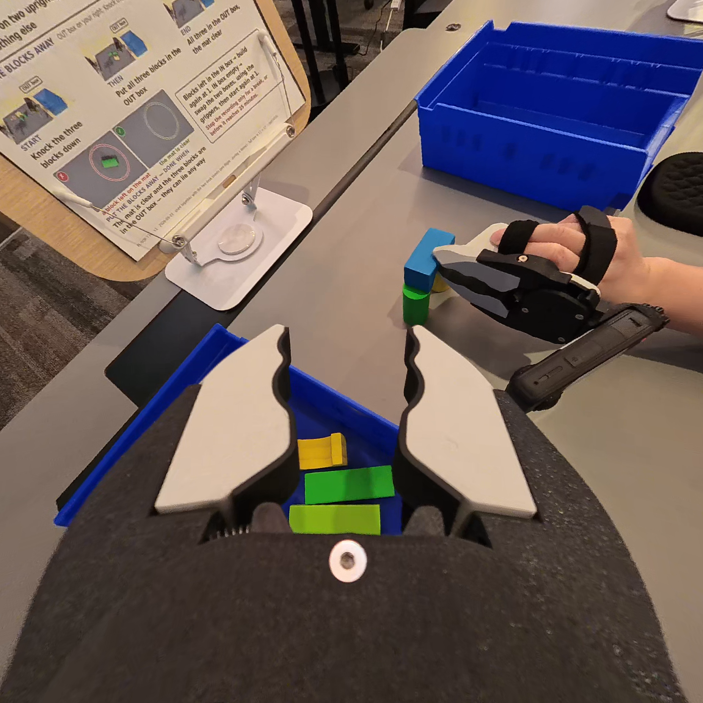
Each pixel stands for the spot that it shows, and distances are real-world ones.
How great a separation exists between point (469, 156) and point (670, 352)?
34.6 centimetres

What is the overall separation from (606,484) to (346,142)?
631 mm

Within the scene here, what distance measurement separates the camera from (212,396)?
0.09m

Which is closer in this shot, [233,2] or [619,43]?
[233,2]

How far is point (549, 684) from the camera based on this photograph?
39 millimetres

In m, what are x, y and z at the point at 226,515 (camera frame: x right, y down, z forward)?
(-0.025, 0.033, 0.062)

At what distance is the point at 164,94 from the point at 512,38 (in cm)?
50.9

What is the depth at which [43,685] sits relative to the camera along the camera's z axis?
0.04 meters

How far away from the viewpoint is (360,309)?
1.346 feet

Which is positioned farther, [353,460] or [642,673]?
[353,460]

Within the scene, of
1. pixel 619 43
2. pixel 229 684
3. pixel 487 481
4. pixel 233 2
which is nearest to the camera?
pixel 229 684

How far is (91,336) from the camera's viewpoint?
56.84 inches

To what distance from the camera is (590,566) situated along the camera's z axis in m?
0.05

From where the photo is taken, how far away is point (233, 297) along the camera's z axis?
1.471ft

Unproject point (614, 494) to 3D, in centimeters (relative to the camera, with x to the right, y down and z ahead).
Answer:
(24.2, 13.2, 28.4)

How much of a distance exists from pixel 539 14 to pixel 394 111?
1.525 ft

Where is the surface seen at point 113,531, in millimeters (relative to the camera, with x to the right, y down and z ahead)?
(-44, 33, 57)

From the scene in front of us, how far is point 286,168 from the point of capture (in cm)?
55.9

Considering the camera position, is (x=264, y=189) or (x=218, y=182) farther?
(x=264, y=189)

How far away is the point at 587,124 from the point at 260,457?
26.70 inches

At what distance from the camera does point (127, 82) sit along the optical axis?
0.27 meters

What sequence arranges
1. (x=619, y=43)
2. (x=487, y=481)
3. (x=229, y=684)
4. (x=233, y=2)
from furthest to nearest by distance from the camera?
(x=619, y=43), (x=233, y=2), (x=487, y=481), (x=229, y=684)

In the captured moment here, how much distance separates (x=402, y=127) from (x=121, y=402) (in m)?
0.64
